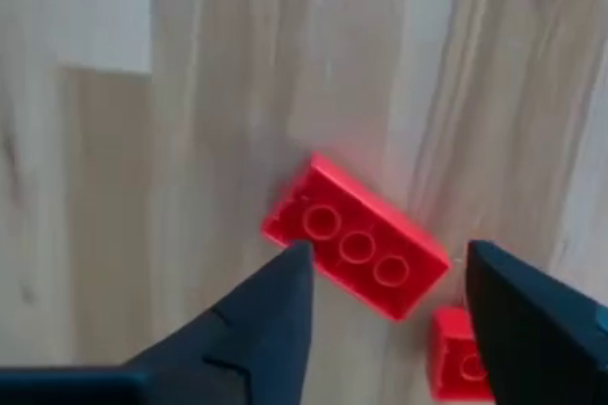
fingertips to the red block at (380, 258), forward component along the gripper's axis only (m)? Return JSON.
=> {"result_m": 0.070}
Is the gripper's aim off the red block at (380, 258) by no more than 0.02 m? Return JSON.
=> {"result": false}
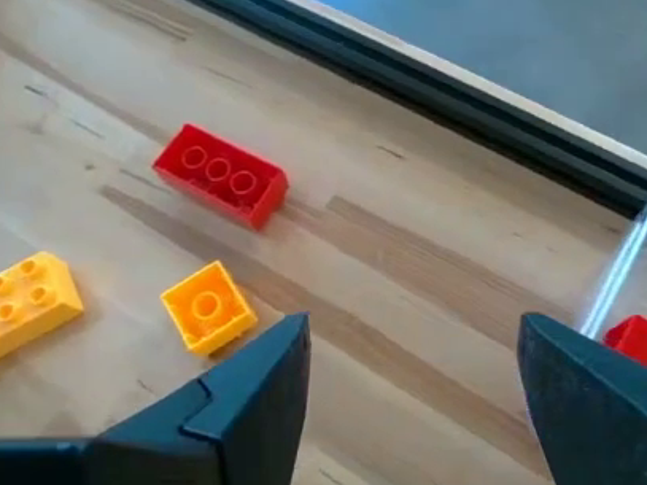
fingertips to the small orange block at (213, 317), forward component along the gripper's axis only (m)? Return JSON.
=> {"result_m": 0.118}
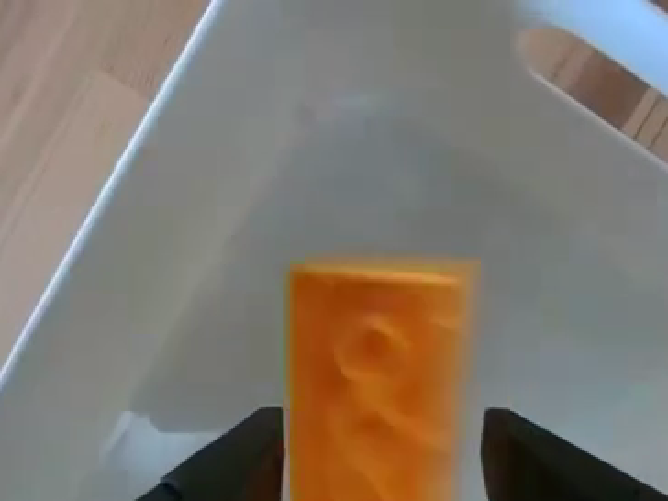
fingertips to the small yellow-orange studded plastic brick, forward component along the gripper's axis only (m)? Return JSON.
=> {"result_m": 0.007}
